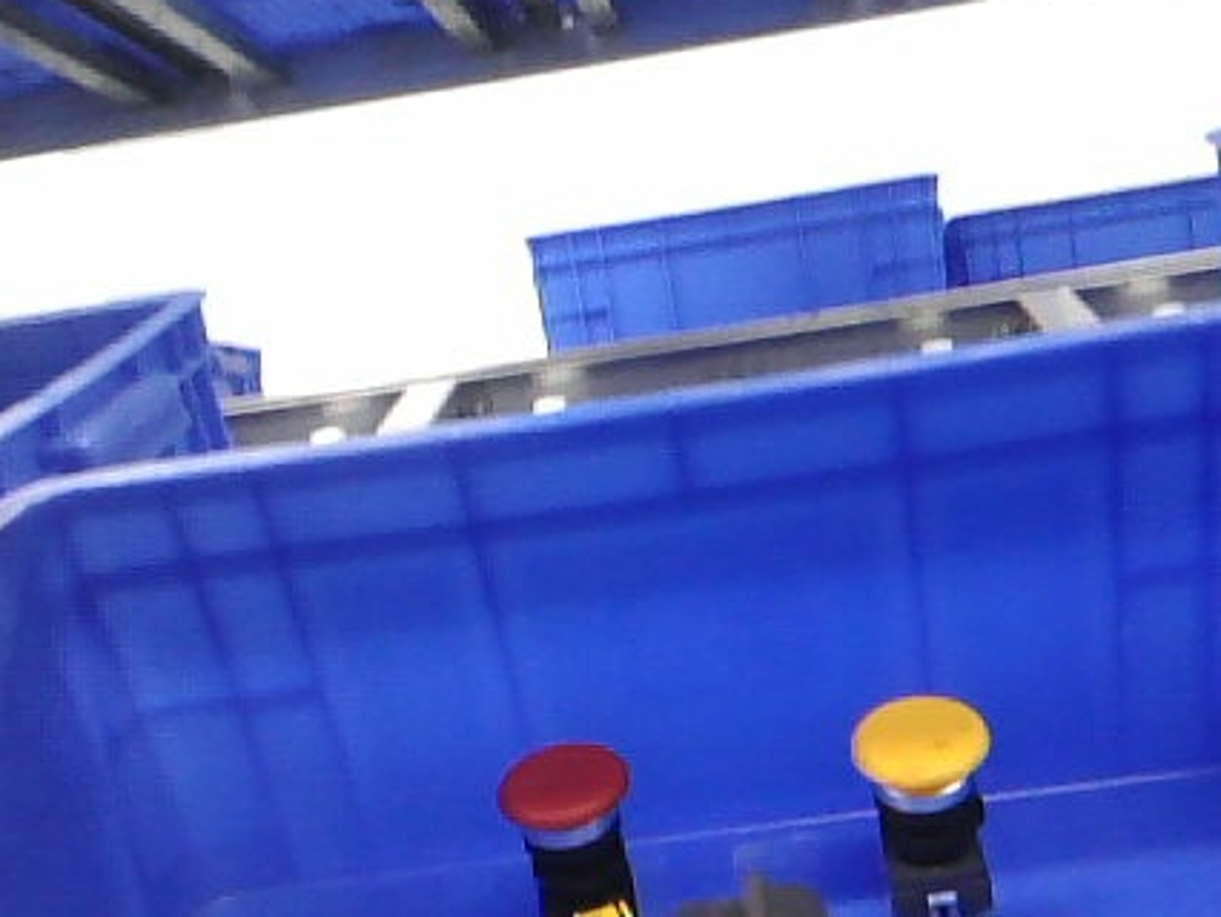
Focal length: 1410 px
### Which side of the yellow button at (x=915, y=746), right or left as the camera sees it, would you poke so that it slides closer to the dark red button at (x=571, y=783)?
right

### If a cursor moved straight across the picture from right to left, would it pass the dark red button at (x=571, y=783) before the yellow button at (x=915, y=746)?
no

